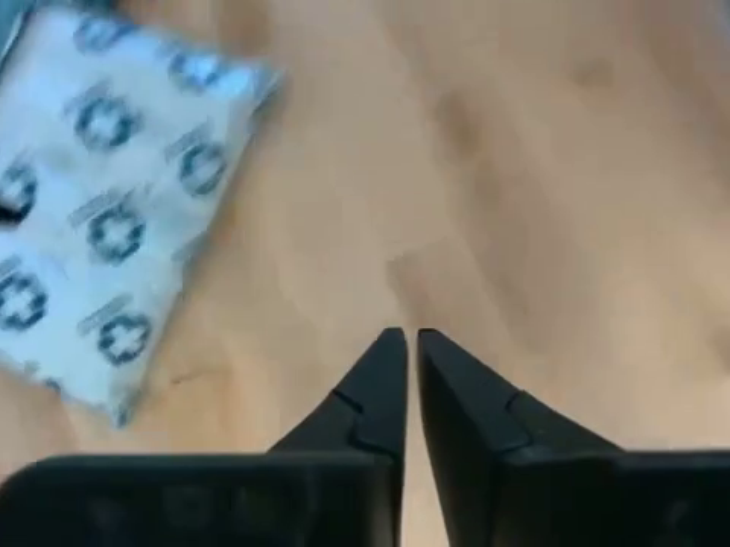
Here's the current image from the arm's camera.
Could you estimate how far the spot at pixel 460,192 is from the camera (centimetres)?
24.0 cm.
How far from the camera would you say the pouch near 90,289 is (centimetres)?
21.9 cm.
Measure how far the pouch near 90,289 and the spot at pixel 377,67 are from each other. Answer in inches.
6.8 in.
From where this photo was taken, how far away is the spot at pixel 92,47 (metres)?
0.224 m.
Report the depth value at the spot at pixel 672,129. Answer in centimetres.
22.9 cm.
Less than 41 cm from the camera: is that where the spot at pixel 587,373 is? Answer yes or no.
Yes.
